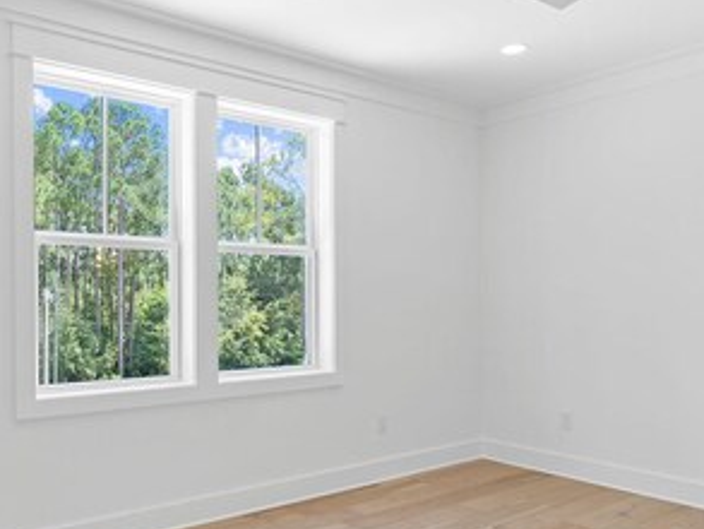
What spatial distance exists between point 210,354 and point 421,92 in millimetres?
2381

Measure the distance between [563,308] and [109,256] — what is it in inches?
117

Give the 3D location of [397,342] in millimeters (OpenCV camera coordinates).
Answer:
(286, 531, 4628)

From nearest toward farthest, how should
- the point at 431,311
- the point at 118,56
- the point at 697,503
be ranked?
1. the point at 118,56
2. the point at 697,503
3. the point at 431,311

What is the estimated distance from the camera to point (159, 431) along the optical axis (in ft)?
11.1

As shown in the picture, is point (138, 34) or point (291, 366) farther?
point (291, 366)

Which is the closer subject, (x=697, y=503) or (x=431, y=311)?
(x=697, y=503)

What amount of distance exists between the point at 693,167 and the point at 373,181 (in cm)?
184

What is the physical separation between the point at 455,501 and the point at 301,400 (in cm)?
107

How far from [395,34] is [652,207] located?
1.89 m

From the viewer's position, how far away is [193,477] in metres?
3.50

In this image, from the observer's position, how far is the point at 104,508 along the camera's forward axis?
3.15m

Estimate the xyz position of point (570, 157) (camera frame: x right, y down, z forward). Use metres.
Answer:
(1.42, -0.69, 4.78)

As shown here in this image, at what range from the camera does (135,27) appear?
11.1ft

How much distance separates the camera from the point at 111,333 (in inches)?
133

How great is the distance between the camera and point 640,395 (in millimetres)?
4366

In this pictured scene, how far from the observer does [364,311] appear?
14.6 feet

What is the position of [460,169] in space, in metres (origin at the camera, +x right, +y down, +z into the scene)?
(0.75, -0.67, 5.14)

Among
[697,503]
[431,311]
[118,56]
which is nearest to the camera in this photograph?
[118,56]

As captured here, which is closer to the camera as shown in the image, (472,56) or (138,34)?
(138,34)

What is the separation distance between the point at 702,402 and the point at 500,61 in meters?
2.29

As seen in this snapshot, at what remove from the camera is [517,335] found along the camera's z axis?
16.4 ft

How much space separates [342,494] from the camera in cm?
412
